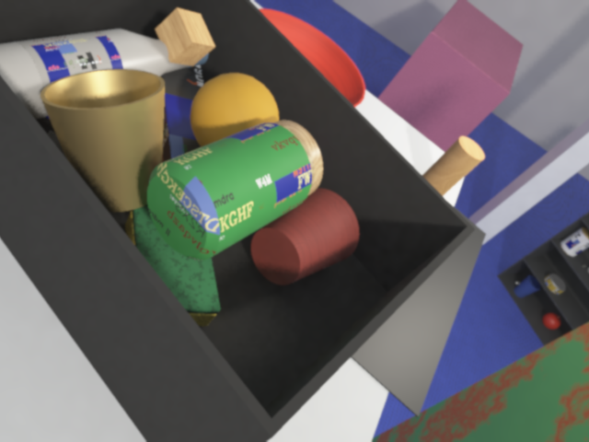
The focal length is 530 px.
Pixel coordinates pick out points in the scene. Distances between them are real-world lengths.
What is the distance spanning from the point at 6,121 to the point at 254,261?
23.0cm

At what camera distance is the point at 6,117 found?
0.313 metres

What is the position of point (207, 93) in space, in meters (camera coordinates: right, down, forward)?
(-0.072, -0.105, 0.435)

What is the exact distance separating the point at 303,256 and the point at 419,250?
138 mm

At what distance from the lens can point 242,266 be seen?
478 millimetres

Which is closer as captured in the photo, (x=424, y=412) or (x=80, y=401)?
(x=80, y=401)

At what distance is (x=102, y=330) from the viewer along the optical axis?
0.331 metres

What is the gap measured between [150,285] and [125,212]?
0.606 ft

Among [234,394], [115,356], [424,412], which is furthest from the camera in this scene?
[424,412]

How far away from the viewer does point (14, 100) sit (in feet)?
1.009

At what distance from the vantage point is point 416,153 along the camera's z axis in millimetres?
786

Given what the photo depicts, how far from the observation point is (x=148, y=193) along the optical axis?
357 mm

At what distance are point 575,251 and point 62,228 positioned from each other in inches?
90.65

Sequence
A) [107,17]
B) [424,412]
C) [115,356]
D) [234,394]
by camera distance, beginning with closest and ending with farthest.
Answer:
[234,394]
[115,356]
[107,17]
[424,412]

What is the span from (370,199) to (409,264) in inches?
2.95

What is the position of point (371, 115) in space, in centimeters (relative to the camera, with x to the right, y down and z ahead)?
(11.2, -15.5, 78.8)

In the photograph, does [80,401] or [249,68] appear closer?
[80,401]

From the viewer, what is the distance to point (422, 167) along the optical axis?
77.0 cm

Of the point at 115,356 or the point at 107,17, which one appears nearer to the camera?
the point at 115,356

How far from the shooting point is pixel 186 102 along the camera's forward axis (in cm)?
51.0

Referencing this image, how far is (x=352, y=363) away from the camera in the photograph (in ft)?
1.580

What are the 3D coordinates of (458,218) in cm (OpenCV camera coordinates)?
(14.6, -0.2, 48.5)

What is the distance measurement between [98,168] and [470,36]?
225.4 centimetres
